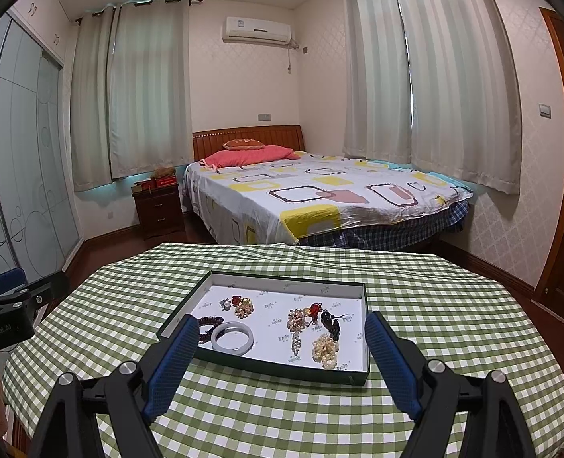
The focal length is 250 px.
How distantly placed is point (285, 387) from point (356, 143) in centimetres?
224.4

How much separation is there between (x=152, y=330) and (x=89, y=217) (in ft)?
8.24

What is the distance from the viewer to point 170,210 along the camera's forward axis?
2.19m

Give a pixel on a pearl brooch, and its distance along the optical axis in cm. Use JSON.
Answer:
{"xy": [297, 319], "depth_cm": 40.5}

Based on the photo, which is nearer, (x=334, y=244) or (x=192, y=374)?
(x=192, y=374)

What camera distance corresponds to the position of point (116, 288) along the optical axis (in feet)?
1.70

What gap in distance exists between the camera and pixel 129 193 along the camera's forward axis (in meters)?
2.23

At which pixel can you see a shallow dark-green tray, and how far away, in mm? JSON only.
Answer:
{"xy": [244, 367], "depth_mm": 303}

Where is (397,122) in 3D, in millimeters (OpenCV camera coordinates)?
(904, -863, 1648)

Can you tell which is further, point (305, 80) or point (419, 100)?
point (305, 80)

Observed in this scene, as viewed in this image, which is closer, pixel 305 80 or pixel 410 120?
pixel 410 120

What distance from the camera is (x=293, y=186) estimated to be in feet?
3.62

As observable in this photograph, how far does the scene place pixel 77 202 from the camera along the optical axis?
1921mm

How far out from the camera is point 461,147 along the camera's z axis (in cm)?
123.3

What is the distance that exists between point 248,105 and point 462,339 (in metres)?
2.95

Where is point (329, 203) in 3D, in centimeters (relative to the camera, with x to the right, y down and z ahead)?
(16.5, -9.2, 85.1)

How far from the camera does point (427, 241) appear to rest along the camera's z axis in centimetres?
119.9

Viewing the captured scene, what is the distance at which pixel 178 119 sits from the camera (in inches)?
86.50

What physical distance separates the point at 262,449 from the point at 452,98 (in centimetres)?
192.3
